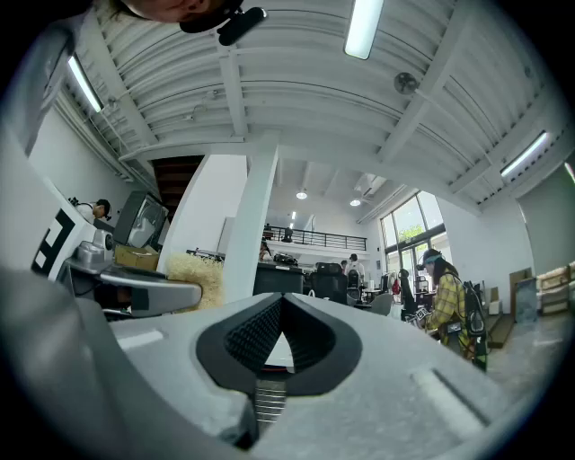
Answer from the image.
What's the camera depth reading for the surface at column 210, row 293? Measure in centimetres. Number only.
13
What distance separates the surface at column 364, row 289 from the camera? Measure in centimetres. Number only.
281
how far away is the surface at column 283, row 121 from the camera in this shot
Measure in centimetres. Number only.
141
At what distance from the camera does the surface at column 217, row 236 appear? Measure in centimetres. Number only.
221
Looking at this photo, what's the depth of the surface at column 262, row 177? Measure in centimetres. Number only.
122
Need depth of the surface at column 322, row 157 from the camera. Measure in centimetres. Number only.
155
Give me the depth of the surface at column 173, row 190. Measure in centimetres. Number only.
218
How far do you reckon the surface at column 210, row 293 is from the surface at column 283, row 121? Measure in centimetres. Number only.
186
